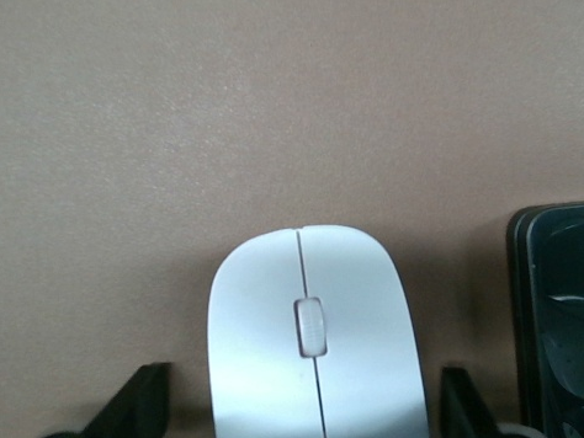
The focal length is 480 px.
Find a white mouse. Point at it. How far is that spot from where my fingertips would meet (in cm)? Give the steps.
Where the fingertips would meet: at (304, 380), depth ≈ 16.4 cm
White mouse: at (311, 373), depth ≈ 13.1 cm
Ahead = object depth − fingertip depth = 13.1 − 16.4 = -3.3 cm
Right of the fingertips ≈ 0.4 cm
Down from the fingertips ≈ -1.4 cm
Straight-line distance = √(ahead² + right² + down²) = √((-3.3)² + 0.4² + (-1.4)²) = 3.6 cm
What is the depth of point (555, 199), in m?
0.16
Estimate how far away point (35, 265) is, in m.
0.14
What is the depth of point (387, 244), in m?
0.15
